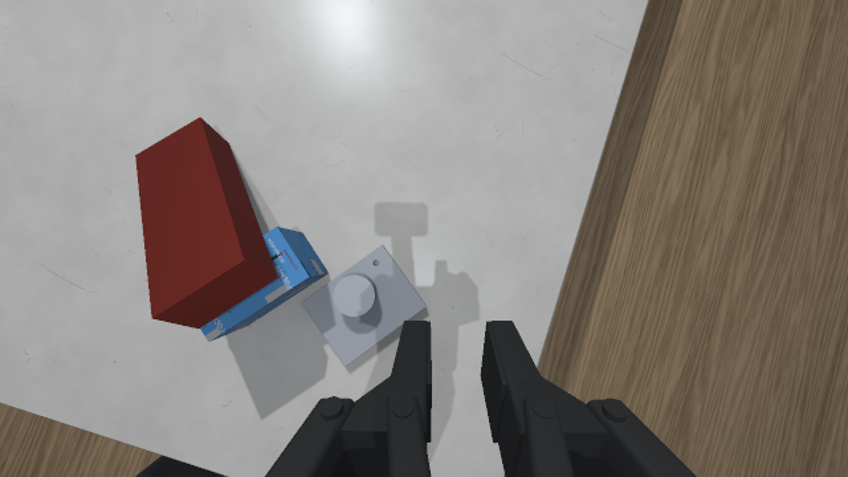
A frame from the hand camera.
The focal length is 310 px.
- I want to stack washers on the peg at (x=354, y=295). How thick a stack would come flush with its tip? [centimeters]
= 2
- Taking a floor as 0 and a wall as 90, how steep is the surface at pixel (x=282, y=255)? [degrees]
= 0
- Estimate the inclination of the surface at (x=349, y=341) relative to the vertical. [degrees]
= 90
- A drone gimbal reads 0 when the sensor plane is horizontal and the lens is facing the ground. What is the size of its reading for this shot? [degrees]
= 4
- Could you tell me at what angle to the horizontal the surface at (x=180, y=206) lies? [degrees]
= 27
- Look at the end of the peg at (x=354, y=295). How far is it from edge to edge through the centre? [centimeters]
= 3
